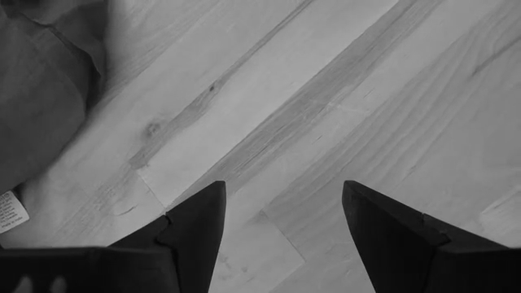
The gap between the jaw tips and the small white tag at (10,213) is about 0.242 m.
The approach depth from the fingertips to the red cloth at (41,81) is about 0.111 m.
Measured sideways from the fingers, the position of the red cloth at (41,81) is 0.182 m left.
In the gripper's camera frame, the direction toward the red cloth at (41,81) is up.
